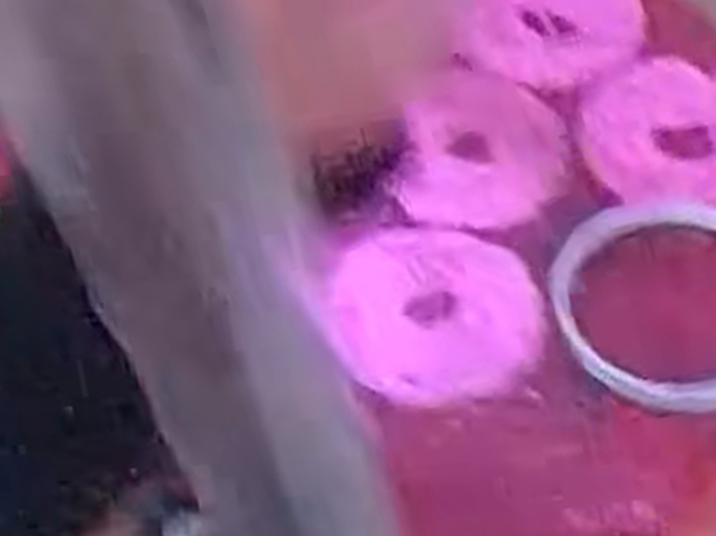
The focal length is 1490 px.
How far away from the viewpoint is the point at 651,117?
611 millimetres

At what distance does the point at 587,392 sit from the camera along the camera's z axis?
53.8 cm

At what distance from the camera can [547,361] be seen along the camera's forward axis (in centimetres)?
54.7

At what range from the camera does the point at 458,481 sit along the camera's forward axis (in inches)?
20.37

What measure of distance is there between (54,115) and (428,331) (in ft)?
1.35

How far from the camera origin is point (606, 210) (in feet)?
1.92

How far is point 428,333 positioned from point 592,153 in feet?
0.36

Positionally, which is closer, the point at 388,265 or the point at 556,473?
the point at 556,473

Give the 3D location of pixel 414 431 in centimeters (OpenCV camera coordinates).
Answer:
(2.0, 5.8, 53.1)

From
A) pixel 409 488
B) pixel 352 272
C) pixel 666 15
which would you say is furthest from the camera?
pixel 666 15

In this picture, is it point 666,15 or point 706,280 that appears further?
point 666,15

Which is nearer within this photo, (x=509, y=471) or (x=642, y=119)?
(x=509, y=471)

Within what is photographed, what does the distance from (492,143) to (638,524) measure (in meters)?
0.18

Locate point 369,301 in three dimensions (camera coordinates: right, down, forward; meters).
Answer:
(0.004, 0.013, 0.562)

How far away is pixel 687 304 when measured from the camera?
556mm

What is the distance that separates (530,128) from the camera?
24.29 inches

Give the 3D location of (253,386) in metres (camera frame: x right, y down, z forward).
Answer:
(-0.008, 0.010, 0.120)

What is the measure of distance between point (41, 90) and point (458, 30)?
0.50 metres

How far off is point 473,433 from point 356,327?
0.06m

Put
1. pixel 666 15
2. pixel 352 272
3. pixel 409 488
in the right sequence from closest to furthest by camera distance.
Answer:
pixel 409 488 → pixel 352 272 → pixel 666 15

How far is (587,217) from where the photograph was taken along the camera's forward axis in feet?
1.92

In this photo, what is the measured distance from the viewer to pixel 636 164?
23.54 inches

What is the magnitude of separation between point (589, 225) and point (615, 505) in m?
0.12
